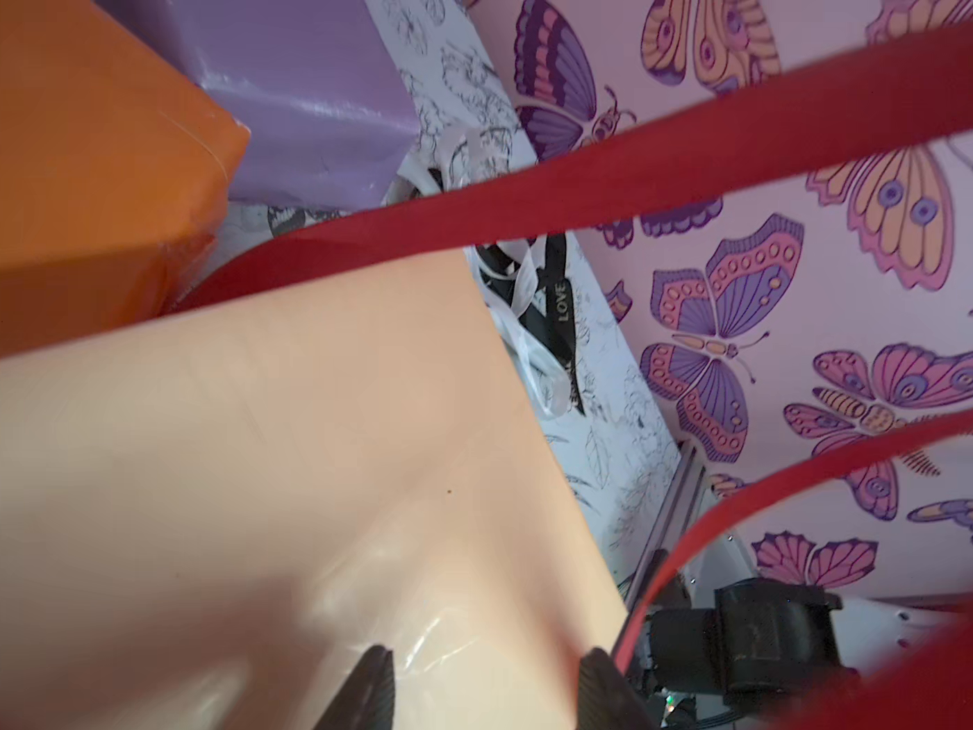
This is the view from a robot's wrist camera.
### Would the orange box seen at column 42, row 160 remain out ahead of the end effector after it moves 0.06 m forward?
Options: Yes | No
Yes

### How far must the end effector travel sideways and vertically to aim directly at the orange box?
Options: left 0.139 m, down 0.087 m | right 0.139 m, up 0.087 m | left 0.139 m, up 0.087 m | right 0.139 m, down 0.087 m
left 0.139 m, up 0.087 m

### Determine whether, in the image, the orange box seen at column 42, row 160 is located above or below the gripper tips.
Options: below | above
above

